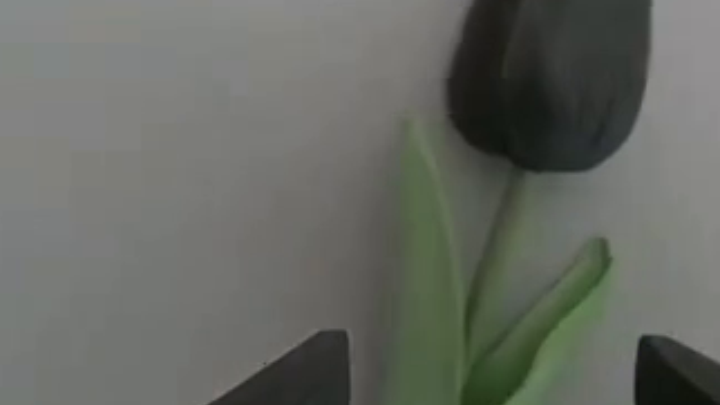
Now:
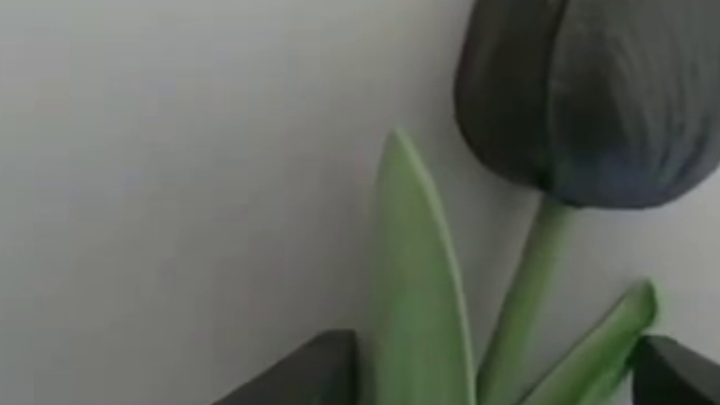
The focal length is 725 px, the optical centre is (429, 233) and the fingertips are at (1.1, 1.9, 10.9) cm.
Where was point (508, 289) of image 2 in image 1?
[488, 238]
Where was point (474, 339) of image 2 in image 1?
[464, 283]
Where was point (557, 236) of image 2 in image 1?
[522, 194]
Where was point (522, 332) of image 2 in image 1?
[493, 263]
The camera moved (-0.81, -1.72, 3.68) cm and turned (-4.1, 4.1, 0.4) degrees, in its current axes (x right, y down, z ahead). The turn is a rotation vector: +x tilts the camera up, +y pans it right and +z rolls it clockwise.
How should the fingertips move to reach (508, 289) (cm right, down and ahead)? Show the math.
Match in image 1: (488, 238)
Lens distortion: small
With the camera's turn undone = (488, 238) rotated by (4.1, -4.1, -0.4) degrees = (436, 186)
Shift in y = 186 - 289 = -103 px
Pixels from centre = 186 - 233 = -47 px
Depth = (focal length * move down - pixels from centre * move ahead) / shift = (725 * (-1.72) - (-47) * 3.68) / (-103) = (-1247 - (-172.96)) / (-103) = -1074.04 / (-103) = 10.4 cm
Right of the camera = (x - centre x) * depth / focal length = (508 - 429) * 10.4 / 725 = 1.1 cm
Down from the camera = (y - centre y) * depth / focal length = (289 - 233) * 10.4 / 725 = 0.8 cm
Offset = (right, down, depth) - fingertips = (1.1, 0.8, 10.4) - (1.1, 1.9, 10.9) = (0.0, -1.1, -0.5) cm
Between the fingers? maybe
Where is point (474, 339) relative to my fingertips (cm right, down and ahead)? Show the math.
Match in image 1: (464, 283)
Lens distortion: small
With the camera's turn undone = (464, 283) rotated by (4.1, -4.1, -0.4) degrees = (412, 231)
Shift in y = 231 - 339 = -108 px
Pixels from centre = 231 - 233 = -2 px
Depth = (focal length * move down - pixels from centre * move ahead) / shift = (725 * (-1.72) - (-2) * 3.68) / (-108) = (-1247 - (-7.36)) / (-108) = -1239.64 / (-108) = 11.5 cm
Right of the camera = (x - centre x) * depth / focal length = (474 - 429) * 11.5 / 725 = 0.7 cm
Down from the camera = (y - centre y) * depth / focal length = (339 - 233) * 11.5 / 725 = 1.7 cm
Offset = (right, down, depth) - fingertips = (0.7, 1.7, 11.5) - (1.1, 1.9, 10.9) = (-0.4, -0.2, 0.6) cm
Between the fingers? maybe
